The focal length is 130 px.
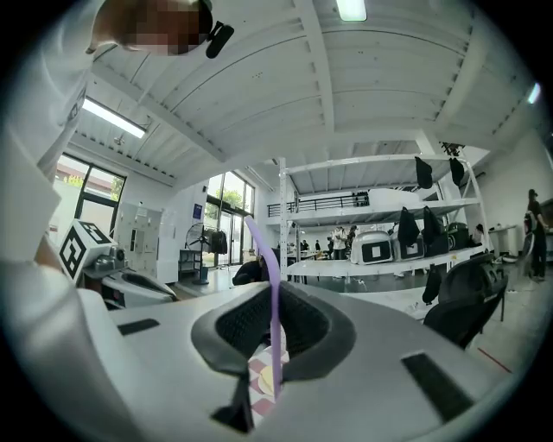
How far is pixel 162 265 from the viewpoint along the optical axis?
2.153 m

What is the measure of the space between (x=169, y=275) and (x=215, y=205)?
2917mm

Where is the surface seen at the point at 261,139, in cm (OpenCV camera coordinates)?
(-24.6, -129.4, 189.3)

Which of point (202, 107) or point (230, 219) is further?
point (230, 219)

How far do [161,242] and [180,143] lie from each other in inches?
80.03

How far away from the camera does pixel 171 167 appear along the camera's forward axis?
237.6cm

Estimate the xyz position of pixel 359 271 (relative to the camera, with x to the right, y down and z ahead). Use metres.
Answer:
(0.560, 0.348, 0.761)

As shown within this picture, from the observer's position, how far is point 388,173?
989mm

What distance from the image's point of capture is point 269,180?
664.5cm

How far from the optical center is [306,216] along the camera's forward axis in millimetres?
960

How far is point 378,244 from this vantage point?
842mm

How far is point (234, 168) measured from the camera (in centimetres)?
225.6

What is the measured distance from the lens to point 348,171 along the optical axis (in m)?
1.033

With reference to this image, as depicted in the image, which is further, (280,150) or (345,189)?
(280,150)

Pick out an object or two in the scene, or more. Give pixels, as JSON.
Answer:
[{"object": "pale purple straw", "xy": [274, 318]}]

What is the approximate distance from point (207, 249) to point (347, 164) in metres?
3.986

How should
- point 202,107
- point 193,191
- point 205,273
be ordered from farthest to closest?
point 193,191 → point 205,273 → point 202,107

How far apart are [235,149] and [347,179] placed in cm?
191.1
